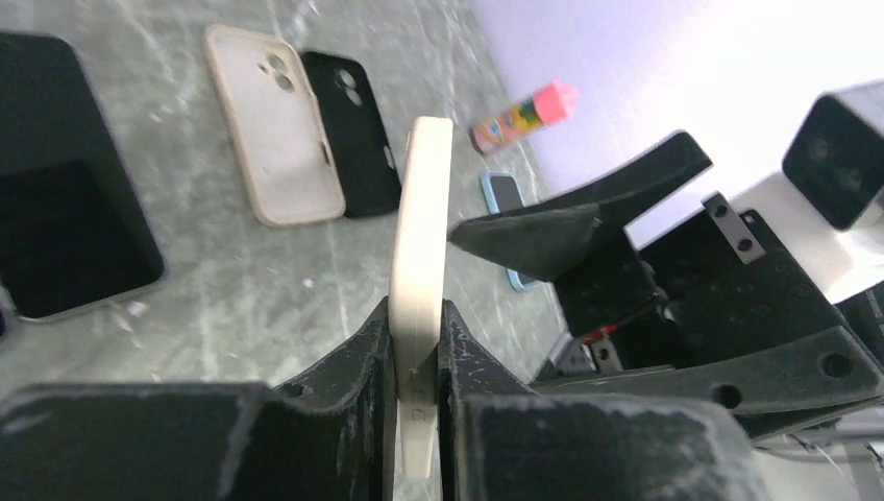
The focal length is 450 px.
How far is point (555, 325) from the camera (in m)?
0.609
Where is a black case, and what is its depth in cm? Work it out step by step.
Location: (351, 120)
Endpoints: (332, 55), (377, 215)
Size in the image = sqrt((377 - 332)**2 + (215 - 55)**2) = 166 px
Actual size ~ 15.5 cm
Distance = focal length * actual size / size in the image = 450 * 15.5 / 166 = 42.0 cm
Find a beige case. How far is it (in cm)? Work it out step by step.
Location: (274, 120)
Endpoints: (247, 31), (304, 222)
Size in the image = sqrt((304 - 247)**2 + (222 - 31)**2) = 199 px
Actual size ~ 15.6 cm
Distance = focal length * actual size / size in the image = 450 * 15.6 / 199 = 35.3 cm
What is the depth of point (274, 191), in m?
0.328
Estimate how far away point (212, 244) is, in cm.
28.7
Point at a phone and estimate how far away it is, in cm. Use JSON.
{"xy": [498, 183], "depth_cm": 57.6}
